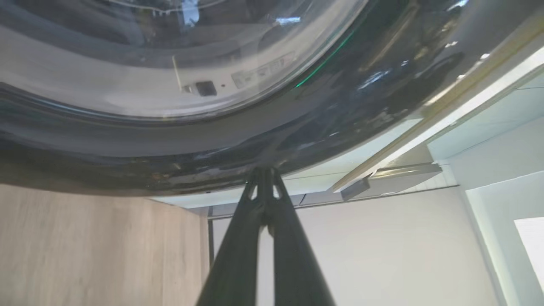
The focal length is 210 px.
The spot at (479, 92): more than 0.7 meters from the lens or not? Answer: no
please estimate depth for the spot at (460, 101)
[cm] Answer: Roughly 33.3 centimeters from the viewpoint.
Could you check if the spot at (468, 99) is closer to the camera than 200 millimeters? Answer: no
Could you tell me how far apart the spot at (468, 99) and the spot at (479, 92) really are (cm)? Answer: Approximately 1.7 centimeters.
